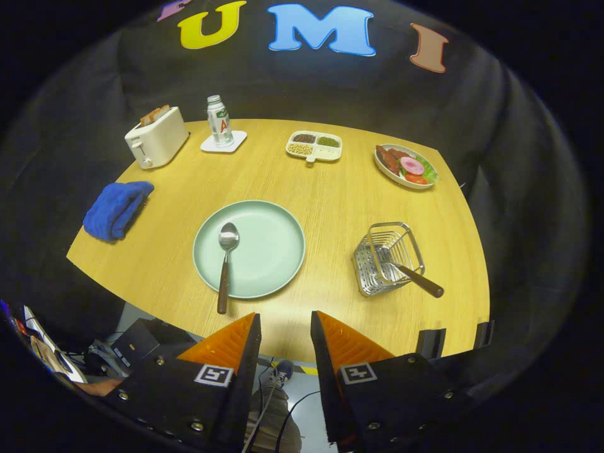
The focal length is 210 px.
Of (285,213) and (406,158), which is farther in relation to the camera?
(406,158)

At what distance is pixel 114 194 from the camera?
0.350m

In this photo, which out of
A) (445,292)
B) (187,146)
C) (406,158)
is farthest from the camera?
(187,146)

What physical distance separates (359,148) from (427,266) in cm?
45.8

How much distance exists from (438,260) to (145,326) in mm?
977

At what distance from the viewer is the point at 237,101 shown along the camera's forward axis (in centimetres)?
65.5

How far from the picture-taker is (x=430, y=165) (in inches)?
20.60

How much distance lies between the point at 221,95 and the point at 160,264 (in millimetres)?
766

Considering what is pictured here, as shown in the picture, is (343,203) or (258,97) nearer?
(343,203)

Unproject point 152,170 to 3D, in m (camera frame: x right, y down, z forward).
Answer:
(-0.475, -0.216, 0.516)

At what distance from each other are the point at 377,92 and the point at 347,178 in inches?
16.61

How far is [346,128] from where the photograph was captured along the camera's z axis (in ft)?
2.281

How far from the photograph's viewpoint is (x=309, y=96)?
60.8 centimetres

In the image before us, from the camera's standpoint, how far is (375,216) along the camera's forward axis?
16.92 inches

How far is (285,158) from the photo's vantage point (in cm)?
54.7

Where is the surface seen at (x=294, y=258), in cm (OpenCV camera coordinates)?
(-1.3, 6.4, 35.1)

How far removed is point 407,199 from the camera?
18.60 inches

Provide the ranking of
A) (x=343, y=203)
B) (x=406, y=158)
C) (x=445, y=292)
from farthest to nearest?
(x=406, y=158)
(x=343, y=203)
(x=445, y=292)

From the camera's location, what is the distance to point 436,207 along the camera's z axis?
461 mm

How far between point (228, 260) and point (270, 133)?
1.750ft

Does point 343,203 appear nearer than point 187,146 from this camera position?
Yes

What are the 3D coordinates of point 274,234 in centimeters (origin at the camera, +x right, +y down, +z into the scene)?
(-5.3, 1.7, 38.6)

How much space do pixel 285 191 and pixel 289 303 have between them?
0.281 meters
